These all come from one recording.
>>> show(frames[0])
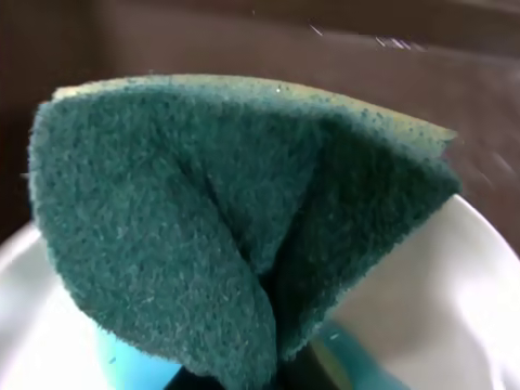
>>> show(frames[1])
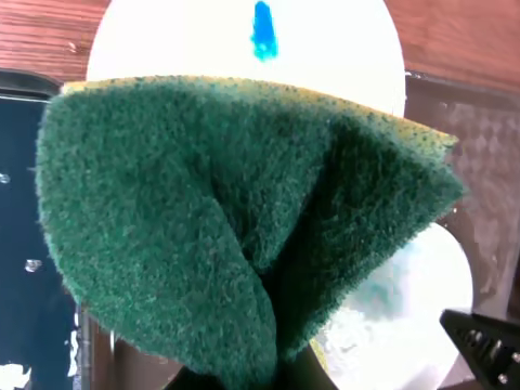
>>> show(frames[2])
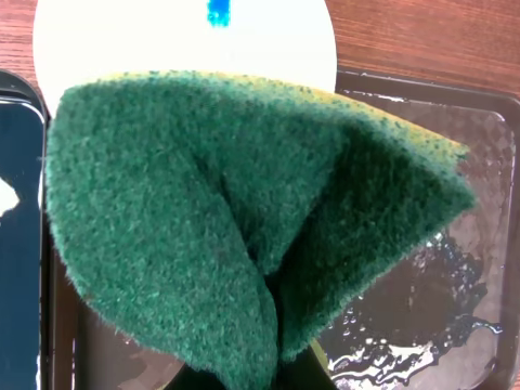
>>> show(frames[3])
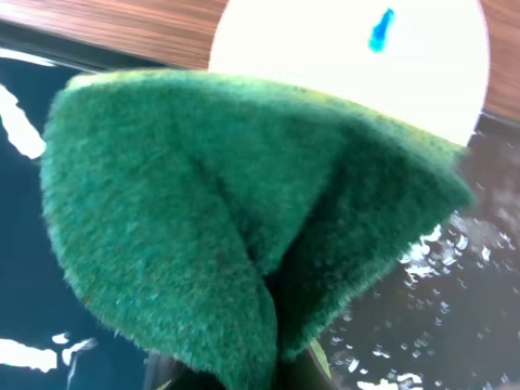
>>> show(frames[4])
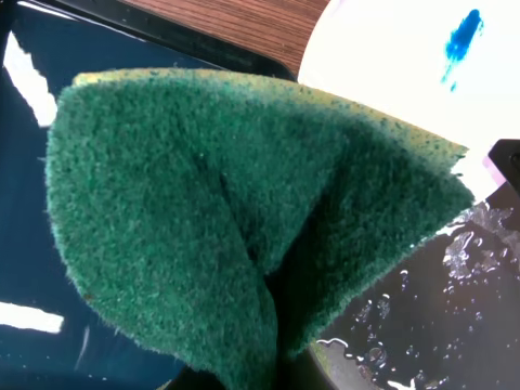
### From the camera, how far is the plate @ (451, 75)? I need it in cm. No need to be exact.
~24 centimeters

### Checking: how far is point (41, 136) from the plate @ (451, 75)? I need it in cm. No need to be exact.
~27 centimeters

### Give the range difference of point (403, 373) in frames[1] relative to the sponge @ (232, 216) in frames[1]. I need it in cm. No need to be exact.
~24 centimeters

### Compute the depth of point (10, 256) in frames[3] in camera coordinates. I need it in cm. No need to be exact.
~22 centimeters

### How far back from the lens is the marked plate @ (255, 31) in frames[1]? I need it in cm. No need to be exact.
~20 centimeters

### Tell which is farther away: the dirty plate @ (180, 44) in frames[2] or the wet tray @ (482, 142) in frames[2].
the wet tray

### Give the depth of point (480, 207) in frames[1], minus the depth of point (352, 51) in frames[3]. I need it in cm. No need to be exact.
8 centimeters

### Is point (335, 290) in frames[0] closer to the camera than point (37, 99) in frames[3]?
yes

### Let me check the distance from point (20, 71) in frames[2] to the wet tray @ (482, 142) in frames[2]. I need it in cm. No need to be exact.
~38 centimeters

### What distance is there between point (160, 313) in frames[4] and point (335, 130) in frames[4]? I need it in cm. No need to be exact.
~5 centimeters

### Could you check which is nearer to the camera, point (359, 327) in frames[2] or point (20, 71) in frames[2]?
point (20, 71) in frames[2]

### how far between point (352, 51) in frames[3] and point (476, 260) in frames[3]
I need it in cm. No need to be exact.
~22 centimeters

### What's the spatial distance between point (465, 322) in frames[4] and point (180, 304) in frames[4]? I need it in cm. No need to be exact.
~33 centimeters

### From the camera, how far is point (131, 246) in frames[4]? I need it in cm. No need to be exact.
~7 centimeters

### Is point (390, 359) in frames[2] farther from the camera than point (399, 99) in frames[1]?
yes

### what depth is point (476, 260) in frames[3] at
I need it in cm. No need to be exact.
~31 centimeters

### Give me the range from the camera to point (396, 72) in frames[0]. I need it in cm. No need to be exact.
~13 centimeters

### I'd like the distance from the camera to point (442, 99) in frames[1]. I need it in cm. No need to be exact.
~28 centimeters

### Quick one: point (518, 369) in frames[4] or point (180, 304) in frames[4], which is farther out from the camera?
point (518, 369) in frames[4]

